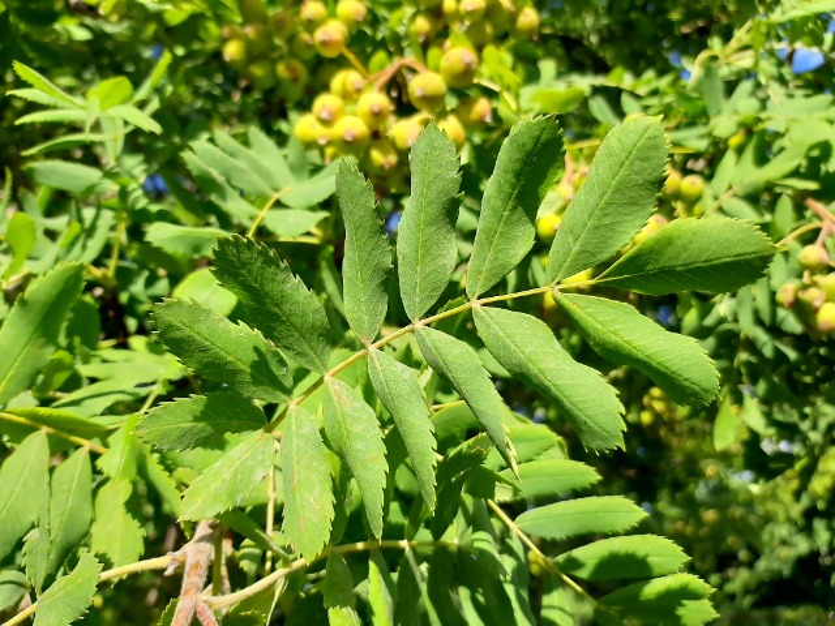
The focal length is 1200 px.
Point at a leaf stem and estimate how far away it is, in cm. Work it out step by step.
Location: (535, 549)
Endpoints: (487, 501), (592, 600)
Size in pixels = √((592 − 487)² + (600 − 501)²) = 144 px
Real size ≈ 4.5 cm
Depth = focal length × real size ÷ size in pixels = 1200 × 4.5 ÷ 144 = 37.5 cm
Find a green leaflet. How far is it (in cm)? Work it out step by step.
Location: (428, 223)
Endpoints: (415, 320), (436, 127)
Size in pixels = √((436 − 415)² + (320 − 127)²) = 194 px
Real size ≈ 5.0 cm
Depth = focal length × real size ÷ size in pixels = 1200 × 5.0 ÷ 194 = 30.9 cm
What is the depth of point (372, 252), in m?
0.314
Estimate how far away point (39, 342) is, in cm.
36.9
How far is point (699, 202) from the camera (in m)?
0.441
